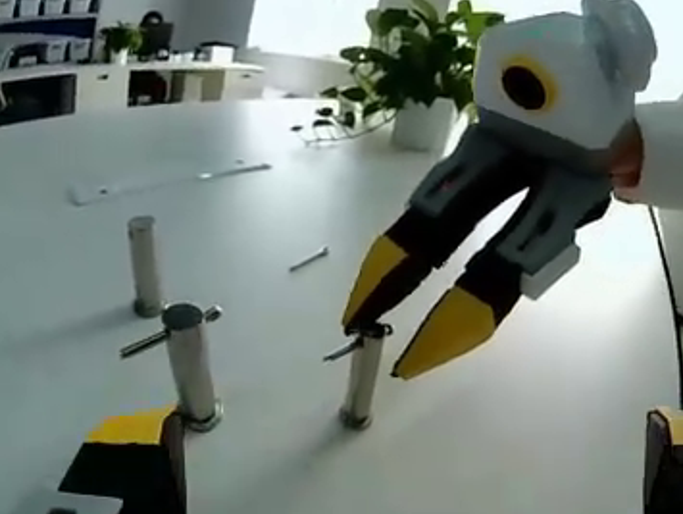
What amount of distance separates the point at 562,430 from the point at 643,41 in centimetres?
22.1

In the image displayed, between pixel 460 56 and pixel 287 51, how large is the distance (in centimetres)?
340.1

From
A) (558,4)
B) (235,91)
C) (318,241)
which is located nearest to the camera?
(318,241)

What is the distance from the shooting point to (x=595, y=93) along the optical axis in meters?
0.134

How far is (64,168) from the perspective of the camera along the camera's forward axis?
1.571ft

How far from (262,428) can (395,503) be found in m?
0.077

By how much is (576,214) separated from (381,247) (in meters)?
0.093

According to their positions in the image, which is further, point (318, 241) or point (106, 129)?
point (106, 129)

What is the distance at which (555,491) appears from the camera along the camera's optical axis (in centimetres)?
16.8

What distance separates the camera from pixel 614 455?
0.187 metres

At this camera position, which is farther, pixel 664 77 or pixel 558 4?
pixel 558 4

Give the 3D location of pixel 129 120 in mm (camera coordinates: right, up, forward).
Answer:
(-478, 289, 779)

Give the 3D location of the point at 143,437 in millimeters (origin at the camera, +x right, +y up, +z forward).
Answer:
(-51, -44, 85)

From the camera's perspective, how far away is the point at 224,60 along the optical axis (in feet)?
11.884

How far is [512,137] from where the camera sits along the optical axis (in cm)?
18.5

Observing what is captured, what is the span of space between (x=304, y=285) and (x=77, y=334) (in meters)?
0.180

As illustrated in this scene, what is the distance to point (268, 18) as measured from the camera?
147.33 inches

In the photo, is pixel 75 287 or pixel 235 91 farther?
pixel 235 91

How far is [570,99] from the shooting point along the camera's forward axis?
0.139 metres

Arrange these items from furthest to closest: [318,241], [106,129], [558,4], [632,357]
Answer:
[558,4] → [106,129] → [318,241] → [632,357]

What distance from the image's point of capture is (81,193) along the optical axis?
0.413 metres

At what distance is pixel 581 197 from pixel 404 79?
2.280 ft

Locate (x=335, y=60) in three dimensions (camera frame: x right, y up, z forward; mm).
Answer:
(-93, 1673, 3219)
